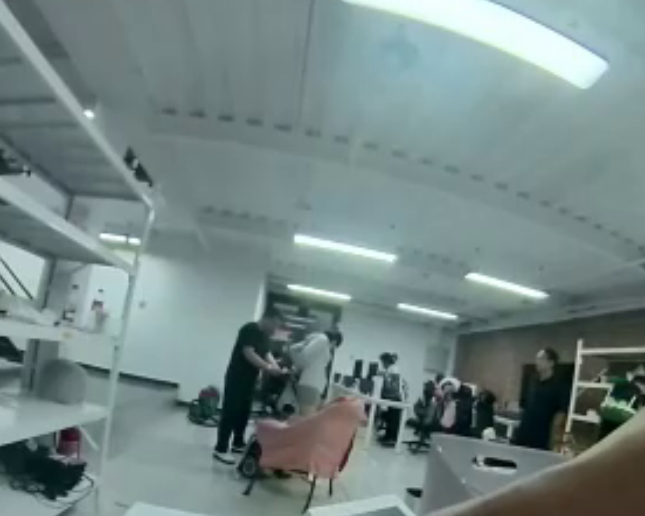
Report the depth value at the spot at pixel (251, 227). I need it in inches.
About 198.7 in from the camera.
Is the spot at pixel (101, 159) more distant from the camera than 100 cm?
yes
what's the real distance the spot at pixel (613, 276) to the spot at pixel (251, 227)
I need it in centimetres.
Roughly 500.0 cm.
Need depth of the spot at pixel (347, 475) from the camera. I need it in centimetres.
Roughly 322.3 cm from the viewpoint.
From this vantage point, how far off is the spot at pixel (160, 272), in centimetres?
The spot at pixel (160, 272) sits about 557.1 cm away.
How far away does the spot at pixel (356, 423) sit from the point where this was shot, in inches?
About 96.6 in.
